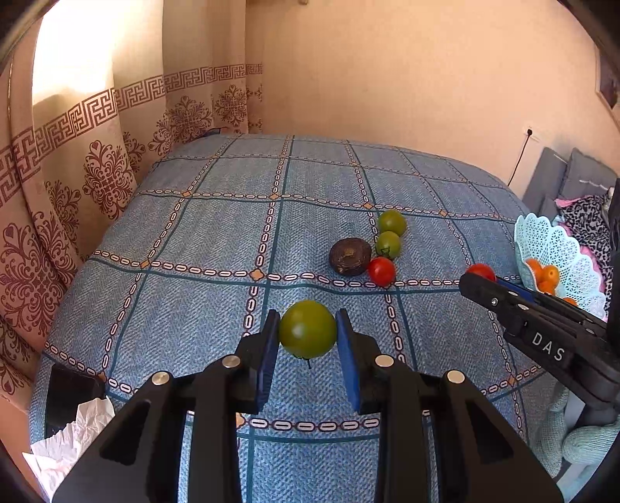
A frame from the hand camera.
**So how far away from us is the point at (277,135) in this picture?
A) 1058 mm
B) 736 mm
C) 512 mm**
C

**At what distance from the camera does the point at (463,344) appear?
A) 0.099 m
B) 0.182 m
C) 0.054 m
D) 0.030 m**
B

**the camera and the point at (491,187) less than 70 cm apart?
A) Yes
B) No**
A

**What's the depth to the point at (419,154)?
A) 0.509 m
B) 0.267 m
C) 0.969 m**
A

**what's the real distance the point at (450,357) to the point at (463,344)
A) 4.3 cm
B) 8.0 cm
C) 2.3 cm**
C

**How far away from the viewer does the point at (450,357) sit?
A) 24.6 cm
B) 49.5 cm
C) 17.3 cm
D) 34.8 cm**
C

